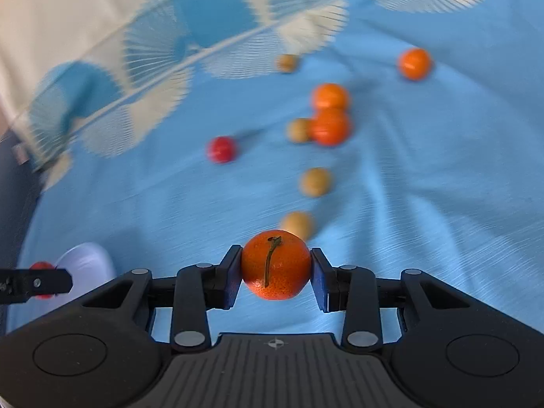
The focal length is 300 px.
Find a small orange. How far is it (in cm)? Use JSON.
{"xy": [275, 265], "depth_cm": 12.4}
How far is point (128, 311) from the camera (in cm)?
6.5
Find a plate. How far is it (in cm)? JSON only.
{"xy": [88, 259], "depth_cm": 31.5}
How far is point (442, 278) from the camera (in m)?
0.17
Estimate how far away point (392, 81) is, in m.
0.30
